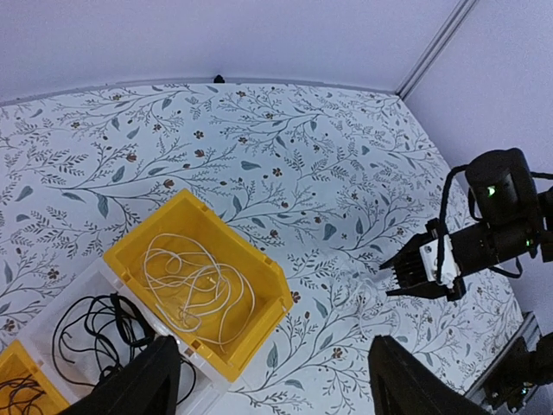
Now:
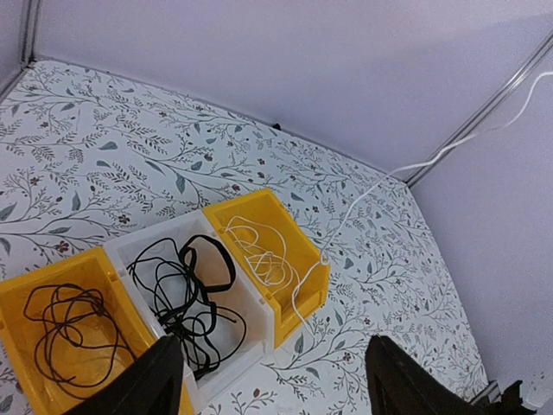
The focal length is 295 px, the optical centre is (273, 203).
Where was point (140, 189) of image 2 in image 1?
[62, 232]
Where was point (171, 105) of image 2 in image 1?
[84, 108]
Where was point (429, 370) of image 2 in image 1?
[449, 332]
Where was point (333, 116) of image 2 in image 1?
[283, 44]
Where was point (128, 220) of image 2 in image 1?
[57, 274]
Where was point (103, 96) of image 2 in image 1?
[12, 134]
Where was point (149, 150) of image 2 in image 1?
[64, 179]
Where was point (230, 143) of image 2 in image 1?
[157, 127]
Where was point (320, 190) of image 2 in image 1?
[282, 143]
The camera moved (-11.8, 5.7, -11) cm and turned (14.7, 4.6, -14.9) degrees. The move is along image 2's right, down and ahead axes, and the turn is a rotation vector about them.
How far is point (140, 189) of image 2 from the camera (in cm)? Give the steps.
Same point in image 1: (62, 232)
Lens distortion: too large to triangulate
Depth by eye ≈ 38.9 cm
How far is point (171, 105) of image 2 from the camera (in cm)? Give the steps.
Same point in image 1: (84, 108)
Lens distortion: too large to triangulate
Depth by eye ≈ 54.2 cm
